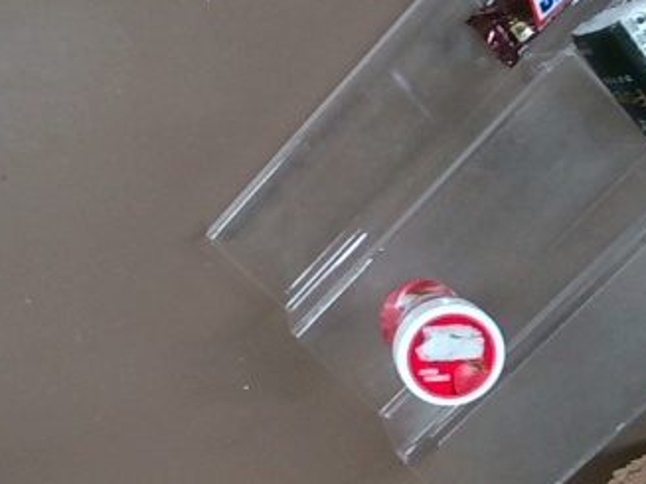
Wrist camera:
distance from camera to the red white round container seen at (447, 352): 38 centimetres
